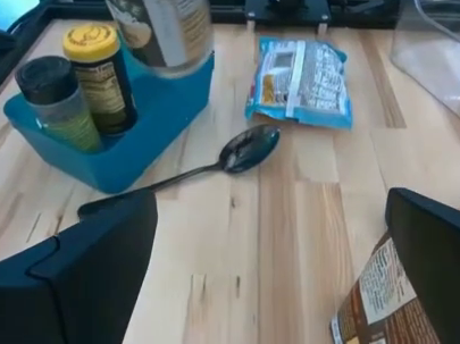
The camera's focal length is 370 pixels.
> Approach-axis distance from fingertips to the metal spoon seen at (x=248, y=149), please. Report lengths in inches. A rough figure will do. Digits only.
10
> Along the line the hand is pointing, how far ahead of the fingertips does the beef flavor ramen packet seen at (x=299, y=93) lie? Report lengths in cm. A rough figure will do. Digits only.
30
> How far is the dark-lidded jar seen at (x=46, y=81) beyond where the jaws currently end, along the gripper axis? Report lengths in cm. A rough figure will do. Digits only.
20
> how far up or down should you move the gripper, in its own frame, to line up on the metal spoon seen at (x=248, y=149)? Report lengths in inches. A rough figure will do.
down: 3
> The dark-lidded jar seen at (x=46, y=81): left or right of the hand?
left
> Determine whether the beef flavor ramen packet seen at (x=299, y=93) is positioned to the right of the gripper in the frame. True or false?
True
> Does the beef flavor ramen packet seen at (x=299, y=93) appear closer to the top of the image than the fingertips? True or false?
True
